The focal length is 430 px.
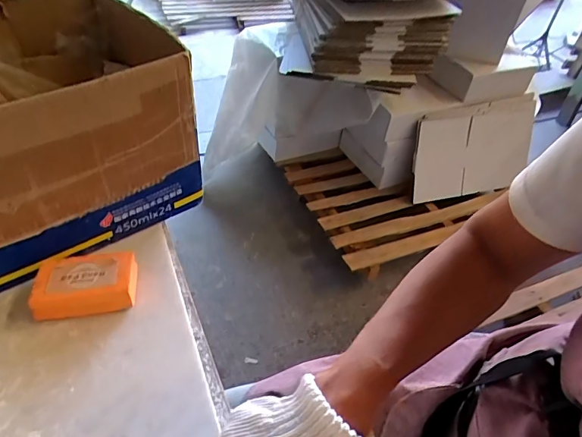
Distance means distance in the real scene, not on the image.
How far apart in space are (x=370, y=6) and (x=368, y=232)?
683 mm

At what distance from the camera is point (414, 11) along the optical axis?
48.97 inches

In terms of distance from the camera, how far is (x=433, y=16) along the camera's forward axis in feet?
4.190

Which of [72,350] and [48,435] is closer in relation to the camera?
[48,435]

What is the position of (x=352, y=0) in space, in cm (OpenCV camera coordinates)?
(16.0, -56.5, 112.5)

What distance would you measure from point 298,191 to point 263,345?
556 millimetres

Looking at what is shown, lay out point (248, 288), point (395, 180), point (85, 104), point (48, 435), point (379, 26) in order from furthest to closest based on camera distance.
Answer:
point (395, 180) → point (248, 288) → point (379, 26) → point (85, 104) → point (48, 435)

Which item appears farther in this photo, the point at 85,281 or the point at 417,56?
the point at 417,56

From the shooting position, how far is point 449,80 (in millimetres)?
1398

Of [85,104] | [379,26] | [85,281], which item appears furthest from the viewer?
[379,26]

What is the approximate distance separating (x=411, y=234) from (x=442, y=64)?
547mm

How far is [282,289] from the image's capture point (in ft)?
4.656

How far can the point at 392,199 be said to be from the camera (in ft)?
5.153

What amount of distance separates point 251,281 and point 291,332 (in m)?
0.222

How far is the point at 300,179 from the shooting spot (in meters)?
1.596

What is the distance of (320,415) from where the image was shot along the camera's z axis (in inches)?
10.96

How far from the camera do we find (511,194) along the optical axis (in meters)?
0.328

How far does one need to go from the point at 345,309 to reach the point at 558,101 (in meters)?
1.636

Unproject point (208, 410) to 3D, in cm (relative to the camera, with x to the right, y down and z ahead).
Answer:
(-7.2, 16.9, 38.1)

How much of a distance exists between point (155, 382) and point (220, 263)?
1.056 m

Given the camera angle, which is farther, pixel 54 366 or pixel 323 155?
pixel 323 155

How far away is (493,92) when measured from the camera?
1.504 meters

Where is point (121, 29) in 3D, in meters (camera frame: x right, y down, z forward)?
(-0.233, -0.259, 0.597)
